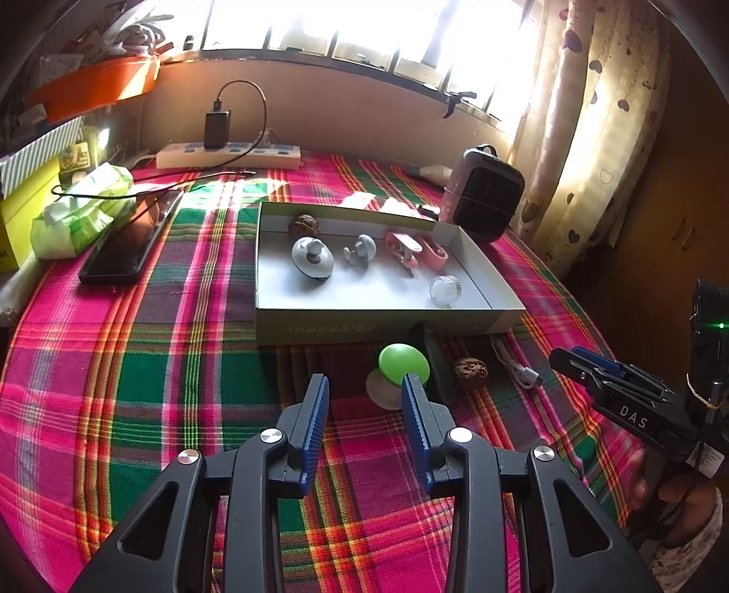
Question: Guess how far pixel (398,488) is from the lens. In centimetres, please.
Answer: Around 13.8 centimetres.

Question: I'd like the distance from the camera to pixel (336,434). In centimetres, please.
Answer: I'd estimate 15.3 centimetres.

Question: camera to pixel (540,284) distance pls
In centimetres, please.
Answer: Roughly 38.5 centimetres.

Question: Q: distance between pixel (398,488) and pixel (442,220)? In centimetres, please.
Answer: Around 35.7 centimetres, point to point.

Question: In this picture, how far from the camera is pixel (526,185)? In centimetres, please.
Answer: Estimated at 51.4 centimetres.

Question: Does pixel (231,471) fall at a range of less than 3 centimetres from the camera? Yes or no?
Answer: No

